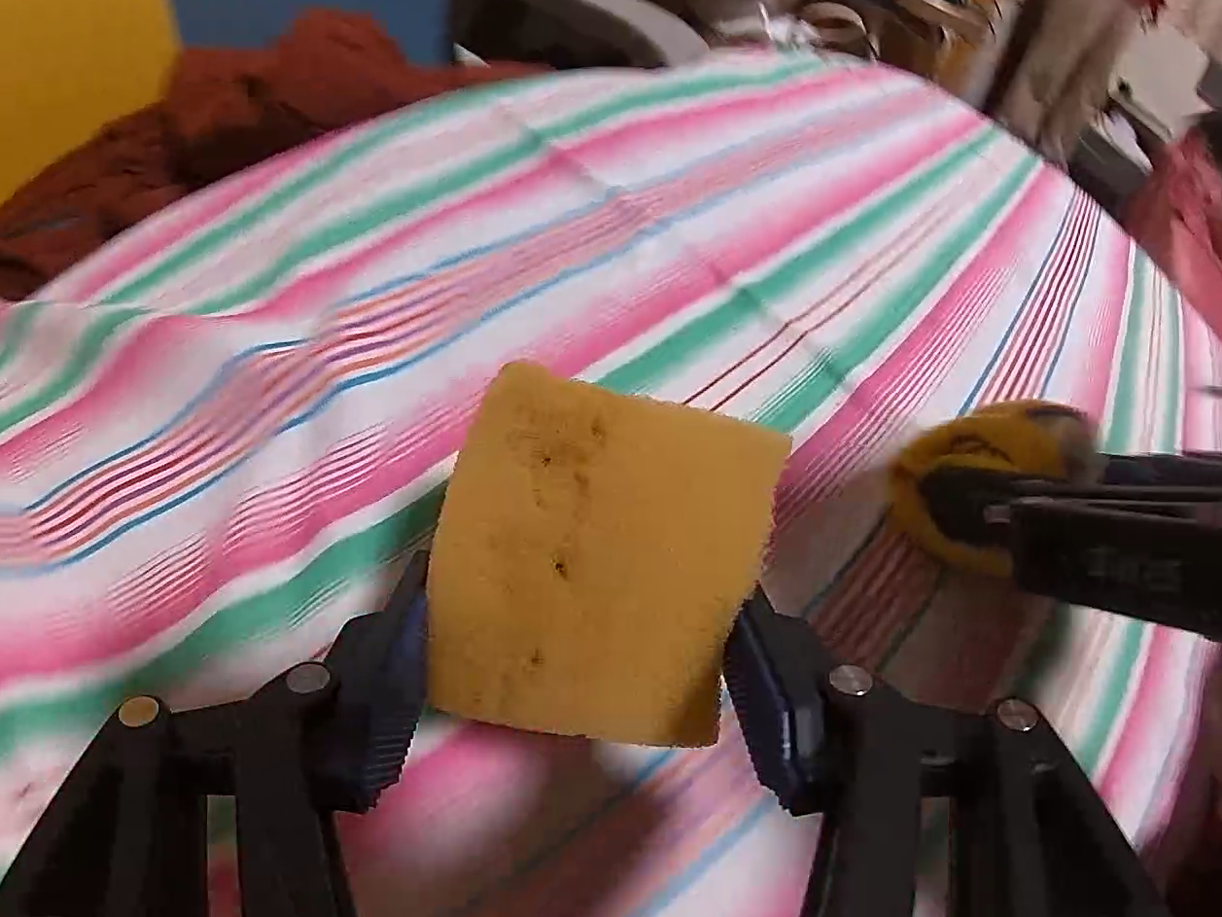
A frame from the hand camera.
9.4 cm: is the yellow sponge wider than that?
A. No B. Yes
A.
From the camera's point of view, which is nearer: the striped cloth or the yellow sponge?
A. the yellow sponge B. the striped cloth
A.
Distance between the striped cloth at (688, 230) and the yellow sponge at (603, 563) please
A. 19.3 cm B. 151.5 cm C. 38.3 cm D. 76.2 cm
A.
